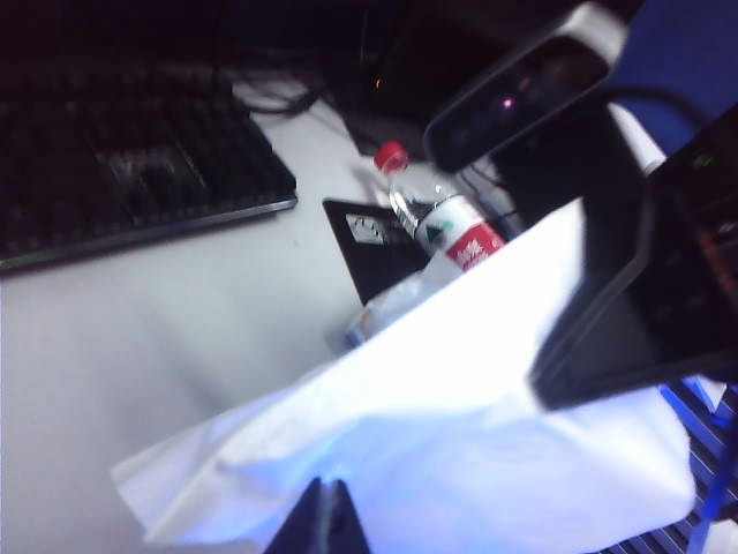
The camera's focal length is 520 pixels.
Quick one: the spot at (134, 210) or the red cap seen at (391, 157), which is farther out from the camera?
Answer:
The red cap seen at (391, 157).
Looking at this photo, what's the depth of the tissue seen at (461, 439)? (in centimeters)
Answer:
14 centimeters, roughly.
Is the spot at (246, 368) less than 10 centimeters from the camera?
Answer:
no
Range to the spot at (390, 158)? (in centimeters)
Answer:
Roughly 52 centimeters.
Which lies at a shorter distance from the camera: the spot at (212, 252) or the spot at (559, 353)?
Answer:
I'd say the spot at (559, 353).
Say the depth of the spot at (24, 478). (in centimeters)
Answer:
Somewhere near 25 centimeters.
